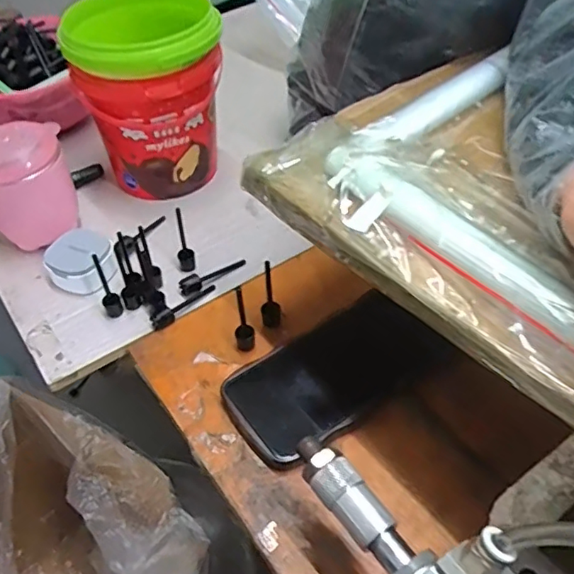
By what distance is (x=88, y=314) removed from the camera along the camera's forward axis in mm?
453

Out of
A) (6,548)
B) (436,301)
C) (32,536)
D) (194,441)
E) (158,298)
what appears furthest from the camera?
(32,536)

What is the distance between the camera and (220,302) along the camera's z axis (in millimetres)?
458

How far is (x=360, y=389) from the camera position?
385mm

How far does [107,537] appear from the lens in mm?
634

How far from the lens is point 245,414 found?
372mm

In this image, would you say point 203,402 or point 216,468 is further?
point 203,402

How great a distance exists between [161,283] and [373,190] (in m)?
0.217

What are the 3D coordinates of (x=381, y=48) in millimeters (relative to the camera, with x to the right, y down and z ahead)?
(71, -180, 445)

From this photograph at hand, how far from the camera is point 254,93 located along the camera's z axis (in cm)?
66.6

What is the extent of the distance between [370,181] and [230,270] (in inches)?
7.73

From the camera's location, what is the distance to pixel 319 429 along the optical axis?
362mm

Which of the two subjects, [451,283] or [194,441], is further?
[194,441]

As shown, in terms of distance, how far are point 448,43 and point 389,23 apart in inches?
1.83

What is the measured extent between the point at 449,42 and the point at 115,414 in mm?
1044

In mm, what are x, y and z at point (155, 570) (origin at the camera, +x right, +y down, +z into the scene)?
(-146, 315, 594)

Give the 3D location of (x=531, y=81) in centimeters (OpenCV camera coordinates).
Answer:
(13.6, -11.5, 33.4)

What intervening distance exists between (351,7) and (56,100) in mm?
341

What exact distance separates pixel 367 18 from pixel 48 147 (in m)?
0.269

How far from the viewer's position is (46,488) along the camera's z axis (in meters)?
0.863

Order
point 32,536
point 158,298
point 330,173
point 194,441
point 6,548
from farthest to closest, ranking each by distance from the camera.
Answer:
point 32,536
point 6,548
point 158,298
point 194,441
point 330,173

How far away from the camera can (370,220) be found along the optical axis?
30.8 cm

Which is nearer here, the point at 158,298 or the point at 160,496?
the point at 158,298
